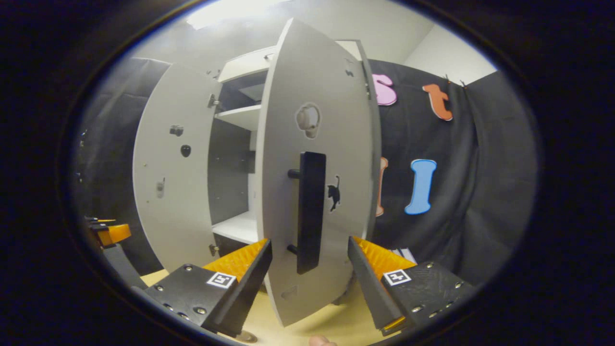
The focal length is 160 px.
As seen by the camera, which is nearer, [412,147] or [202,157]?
[202,157]

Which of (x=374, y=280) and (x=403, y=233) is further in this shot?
(x=403, y=233)

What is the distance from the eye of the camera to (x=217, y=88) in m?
0.379

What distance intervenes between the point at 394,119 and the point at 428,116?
0.206 m

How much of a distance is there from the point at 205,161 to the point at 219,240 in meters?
0.317

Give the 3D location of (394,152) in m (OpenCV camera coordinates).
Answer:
(0.402, -0.130, 0.636)

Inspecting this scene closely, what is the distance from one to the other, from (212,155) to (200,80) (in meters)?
0.294

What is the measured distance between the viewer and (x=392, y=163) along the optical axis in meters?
0.644

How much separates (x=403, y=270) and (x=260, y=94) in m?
0.731

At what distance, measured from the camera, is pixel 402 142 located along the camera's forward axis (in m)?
0.615

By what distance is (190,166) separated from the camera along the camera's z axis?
1.119 feet

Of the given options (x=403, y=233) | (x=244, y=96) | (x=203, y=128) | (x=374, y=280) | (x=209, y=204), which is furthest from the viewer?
(x=403, y=233)

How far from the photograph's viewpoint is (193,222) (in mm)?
345

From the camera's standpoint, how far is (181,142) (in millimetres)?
297

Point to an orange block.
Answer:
[109,233]

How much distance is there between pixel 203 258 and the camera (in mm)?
349

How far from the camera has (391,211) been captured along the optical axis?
67.0 cm

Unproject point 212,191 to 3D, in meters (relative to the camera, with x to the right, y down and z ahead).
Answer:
(-0.328, 0.060, 0.448)
